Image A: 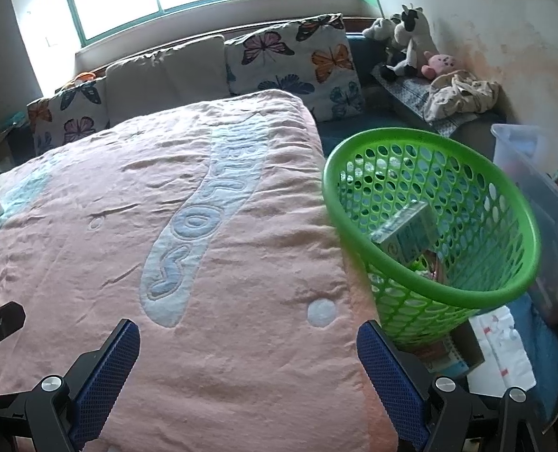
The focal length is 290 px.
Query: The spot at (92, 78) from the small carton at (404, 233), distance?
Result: about 1713 mm
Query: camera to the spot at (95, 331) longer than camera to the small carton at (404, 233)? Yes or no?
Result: no
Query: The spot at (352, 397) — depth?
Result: about 154 mm
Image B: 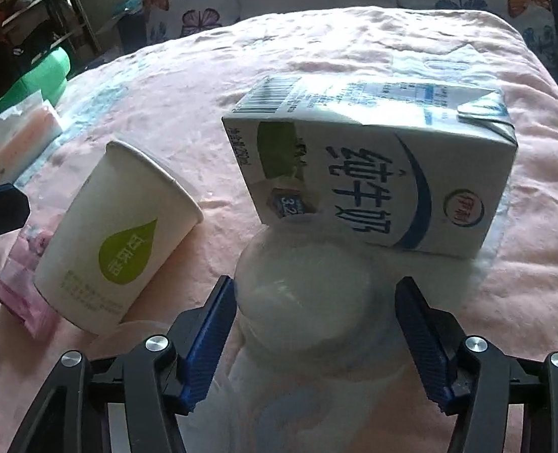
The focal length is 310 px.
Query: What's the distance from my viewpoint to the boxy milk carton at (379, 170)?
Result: about 102 mm
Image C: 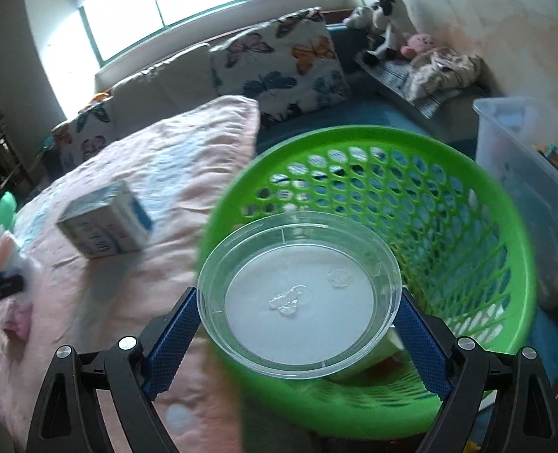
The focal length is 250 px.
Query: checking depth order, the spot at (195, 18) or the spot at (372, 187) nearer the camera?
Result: the spot at (372, 187)
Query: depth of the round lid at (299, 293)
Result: about 119 mm
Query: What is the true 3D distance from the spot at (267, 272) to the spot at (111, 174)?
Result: about 433 mm
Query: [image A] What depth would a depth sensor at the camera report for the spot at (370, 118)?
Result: about 1195 mm
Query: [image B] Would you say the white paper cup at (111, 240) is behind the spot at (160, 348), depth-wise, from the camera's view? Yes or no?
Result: yes
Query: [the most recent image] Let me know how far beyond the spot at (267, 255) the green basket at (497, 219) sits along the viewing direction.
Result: about 29 mm
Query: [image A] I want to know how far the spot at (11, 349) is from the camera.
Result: about 184 mm
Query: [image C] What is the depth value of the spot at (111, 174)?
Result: about 401 mm
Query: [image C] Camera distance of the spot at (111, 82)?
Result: about 1512 mm
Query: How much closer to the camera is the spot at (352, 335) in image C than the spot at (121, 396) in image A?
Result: 60 mm
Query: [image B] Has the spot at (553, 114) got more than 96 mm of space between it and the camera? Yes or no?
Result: yes
